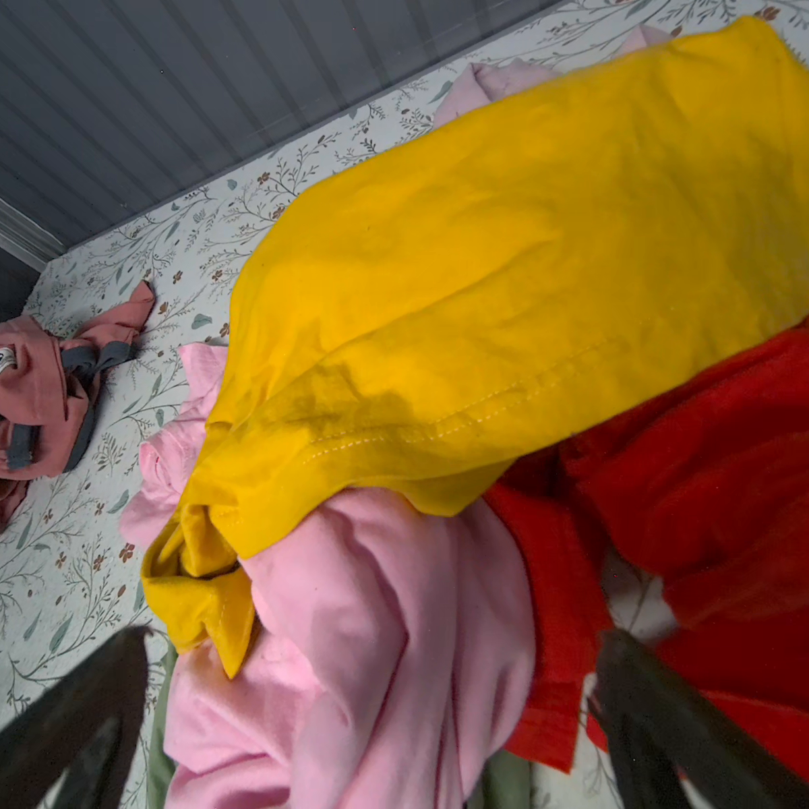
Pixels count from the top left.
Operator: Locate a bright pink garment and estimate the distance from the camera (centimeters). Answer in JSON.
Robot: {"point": [366, 666], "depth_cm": 13}
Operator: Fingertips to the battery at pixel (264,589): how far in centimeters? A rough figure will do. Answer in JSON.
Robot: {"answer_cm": null}
